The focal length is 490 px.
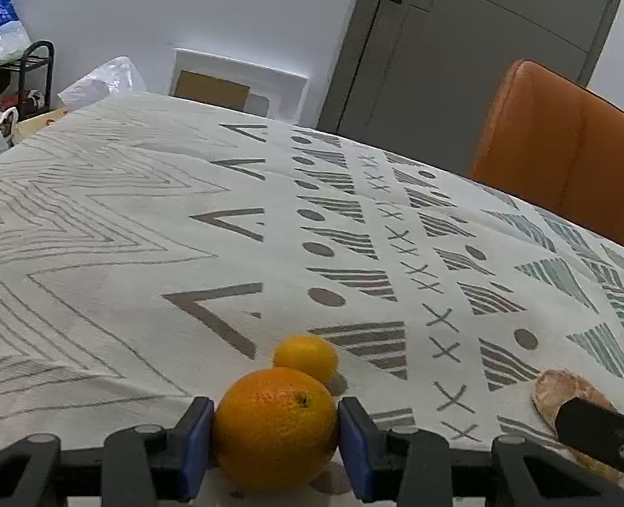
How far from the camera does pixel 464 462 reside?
94 millimetres

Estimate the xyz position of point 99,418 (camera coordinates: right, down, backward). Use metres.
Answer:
(-0.072, 0.056, -0.149)

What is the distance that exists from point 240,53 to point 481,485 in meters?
1.648

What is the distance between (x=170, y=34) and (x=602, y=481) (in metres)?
1.718

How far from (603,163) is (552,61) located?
990 millimetres

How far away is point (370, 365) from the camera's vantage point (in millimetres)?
216

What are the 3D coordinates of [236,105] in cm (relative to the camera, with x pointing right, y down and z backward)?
(-24.8, -50.3, -158.4)

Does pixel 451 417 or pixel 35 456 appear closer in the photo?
pixel 35 456

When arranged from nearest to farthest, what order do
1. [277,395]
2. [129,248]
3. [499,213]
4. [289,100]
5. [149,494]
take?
[149,494] < [277,395] < [129,248] < [499,213] < [289,100]

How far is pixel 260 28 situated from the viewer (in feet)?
4.927

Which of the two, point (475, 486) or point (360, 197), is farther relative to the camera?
point (360, 197)

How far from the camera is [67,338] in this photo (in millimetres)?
171

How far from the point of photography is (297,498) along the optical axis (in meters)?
0.150

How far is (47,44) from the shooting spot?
142.8cm

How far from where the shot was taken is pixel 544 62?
1.518 metres

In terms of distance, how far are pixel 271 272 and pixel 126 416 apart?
0.111 metres

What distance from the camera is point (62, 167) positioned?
0.283 m

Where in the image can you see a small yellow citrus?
(306, 358)
